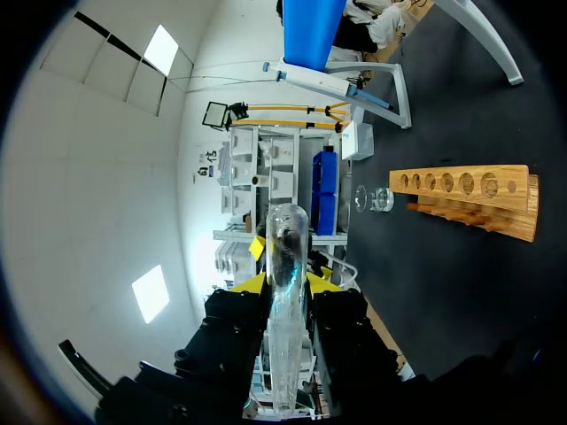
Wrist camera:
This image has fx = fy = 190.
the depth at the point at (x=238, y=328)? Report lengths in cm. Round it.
It's about 7 cm away.
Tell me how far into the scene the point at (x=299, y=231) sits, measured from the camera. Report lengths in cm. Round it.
The point at (x=299, y=231) sits about 10 cm away.
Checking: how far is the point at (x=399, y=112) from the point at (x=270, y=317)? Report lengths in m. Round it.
Looks like 0.46 m.
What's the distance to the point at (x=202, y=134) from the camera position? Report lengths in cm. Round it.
Its depth is about 230 cm.
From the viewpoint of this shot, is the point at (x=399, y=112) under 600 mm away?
yes
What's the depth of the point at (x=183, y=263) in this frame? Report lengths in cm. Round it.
Depth: 259 cm.
